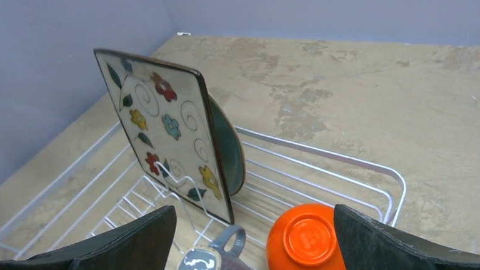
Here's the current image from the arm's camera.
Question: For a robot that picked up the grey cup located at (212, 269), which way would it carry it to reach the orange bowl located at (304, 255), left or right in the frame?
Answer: right

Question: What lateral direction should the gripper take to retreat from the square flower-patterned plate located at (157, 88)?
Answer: right

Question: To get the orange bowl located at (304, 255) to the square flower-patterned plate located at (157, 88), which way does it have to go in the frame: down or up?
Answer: up

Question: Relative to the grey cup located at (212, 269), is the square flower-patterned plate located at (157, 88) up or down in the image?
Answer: up

